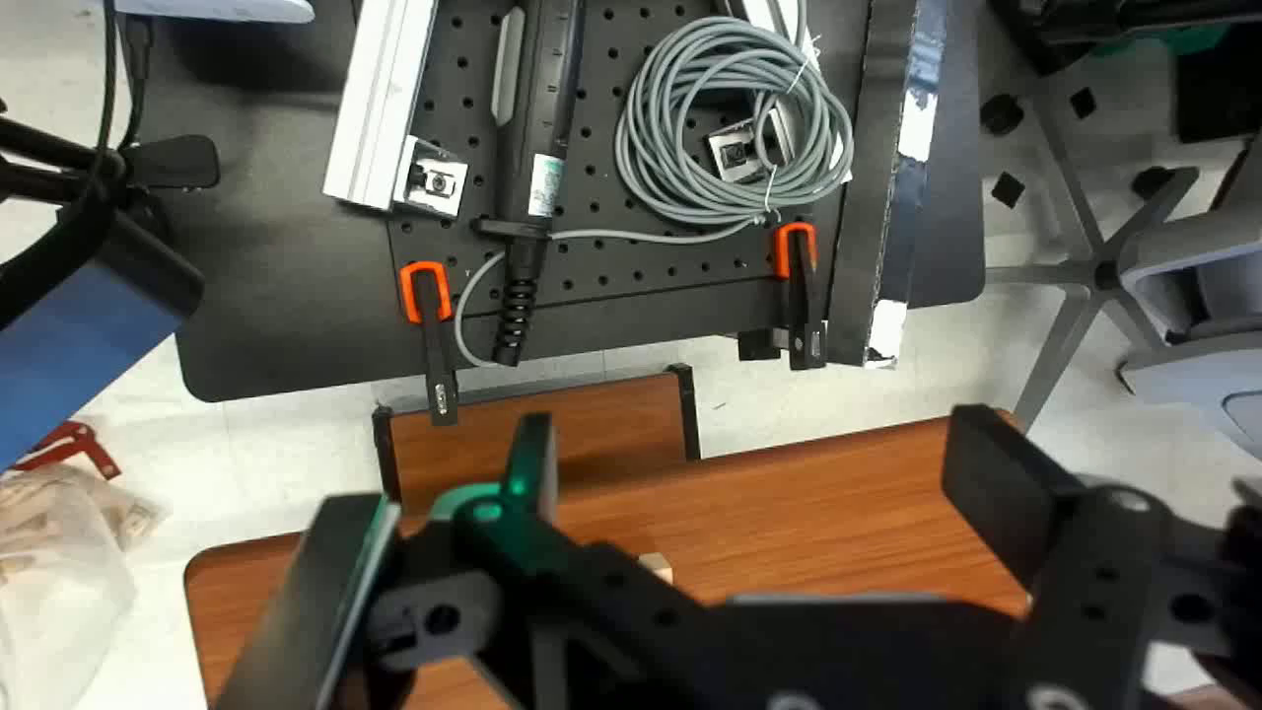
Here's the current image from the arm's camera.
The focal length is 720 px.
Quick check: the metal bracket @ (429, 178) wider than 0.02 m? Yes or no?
yes

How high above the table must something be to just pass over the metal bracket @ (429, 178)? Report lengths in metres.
0.033 m

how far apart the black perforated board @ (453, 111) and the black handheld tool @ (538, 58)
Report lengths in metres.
0.067 m

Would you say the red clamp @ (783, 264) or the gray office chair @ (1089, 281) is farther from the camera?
the gray office chair

